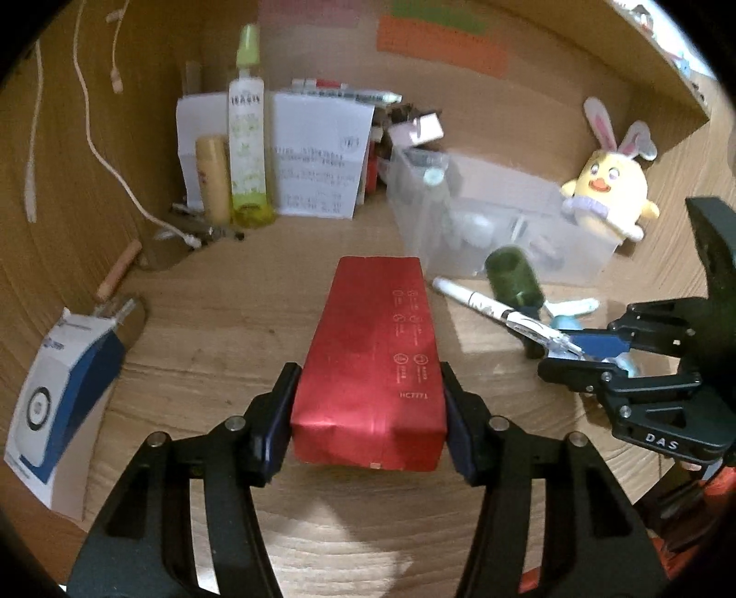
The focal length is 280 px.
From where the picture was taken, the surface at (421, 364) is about 108 mm away.
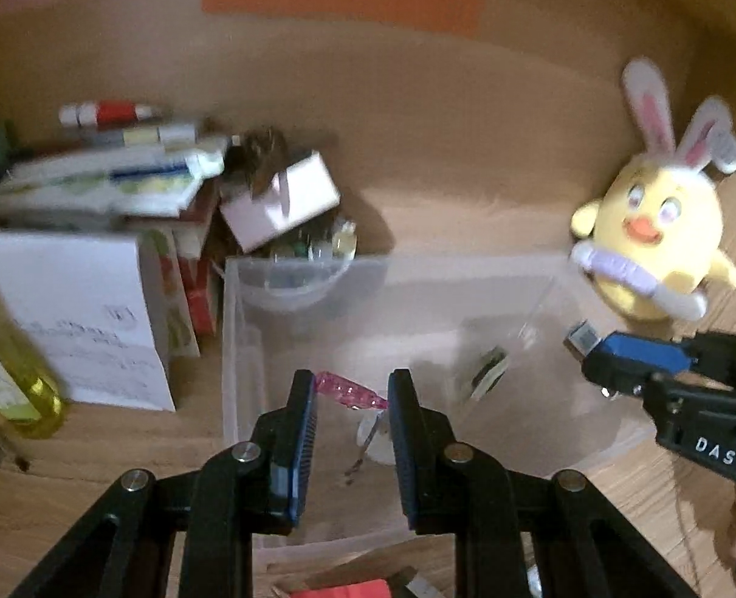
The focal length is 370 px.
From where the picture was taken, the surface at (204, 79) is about 215 mm away.
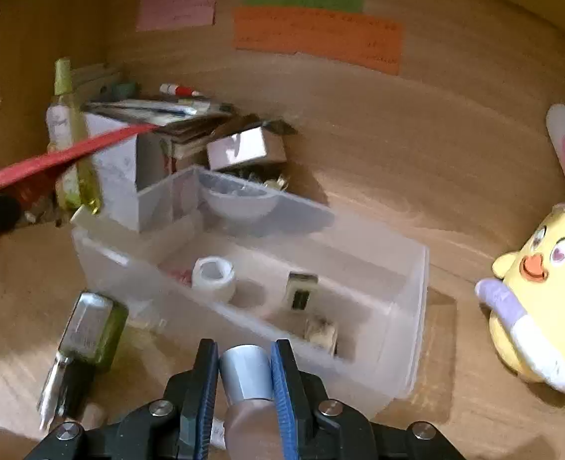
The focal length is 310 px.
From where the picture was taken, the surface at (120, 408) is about 163 mm away.
